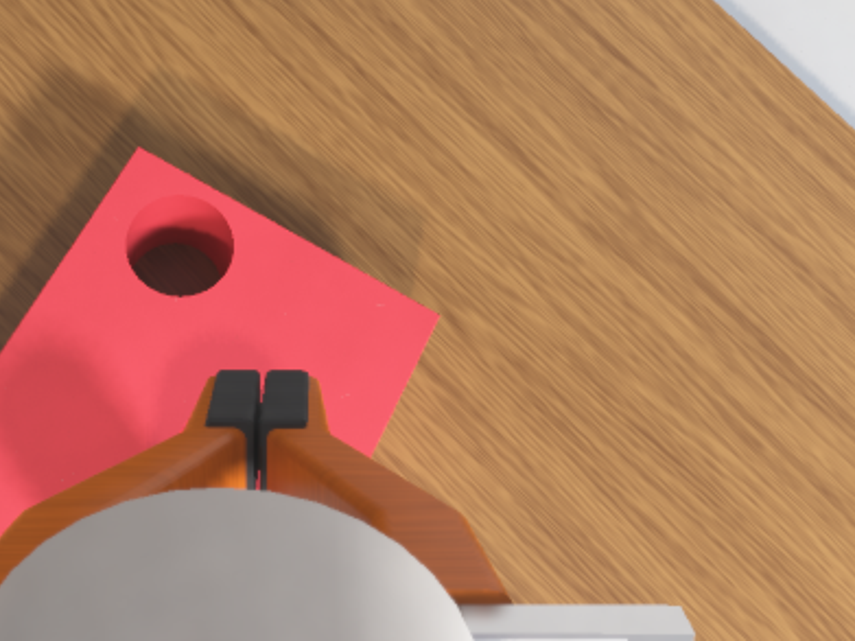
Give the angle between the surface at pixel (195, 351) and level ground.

0 deg

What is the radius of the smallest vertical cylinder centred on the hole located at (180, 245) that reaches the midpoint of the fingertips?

80 millimetres

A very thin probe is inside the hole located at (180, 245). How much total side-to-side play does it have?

38 millimetres

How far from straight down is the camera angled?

21 deg

